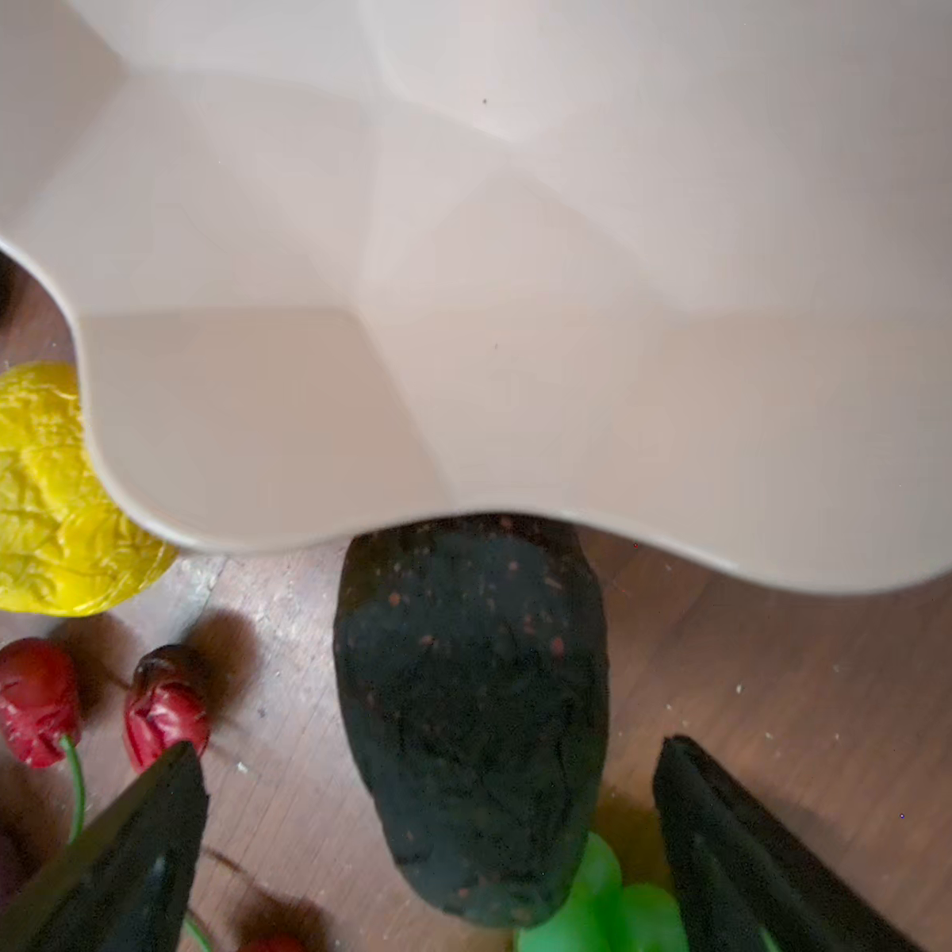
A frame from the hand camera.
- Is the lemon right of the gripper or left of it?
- Left
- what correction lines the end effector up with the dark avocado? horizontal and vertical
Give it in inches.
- Right 0.3 in, up 0.8 in
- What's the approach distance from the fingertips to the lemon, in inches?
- ~1.1 in
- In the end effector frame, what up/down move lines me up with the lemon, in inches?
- Up 1.3 in
